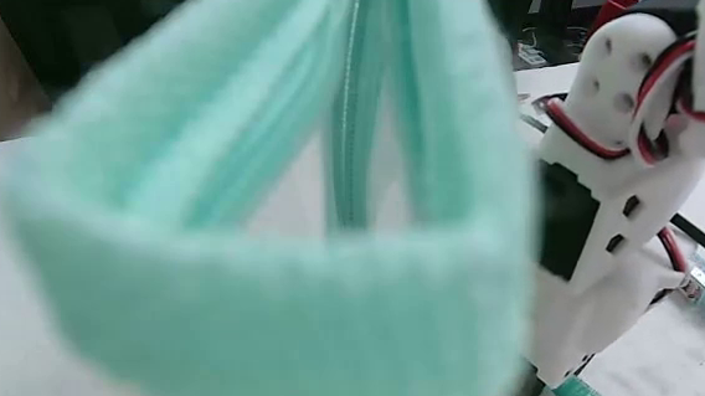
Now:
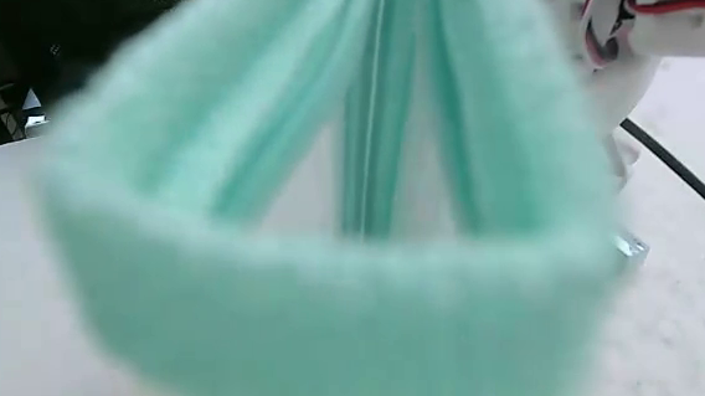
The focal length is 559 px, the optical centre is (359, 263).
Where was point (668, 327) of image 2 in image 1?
out of view
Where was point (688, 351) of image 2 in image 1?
out of view
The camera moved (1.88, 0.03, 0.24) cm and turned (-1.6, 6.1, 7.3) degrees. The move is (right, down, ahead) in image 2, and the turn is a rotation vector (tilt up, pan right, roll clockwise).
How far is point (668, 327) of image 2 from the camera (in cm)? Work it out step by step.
Match in image 1: out of view, so can't triangulate
Depth by eye ≈ 27.9 cm
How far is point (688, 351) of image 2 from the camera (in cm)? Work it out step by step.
Match in image 1: out of view, so can't triangulate
Depth by eye ≈ 26.8 cm
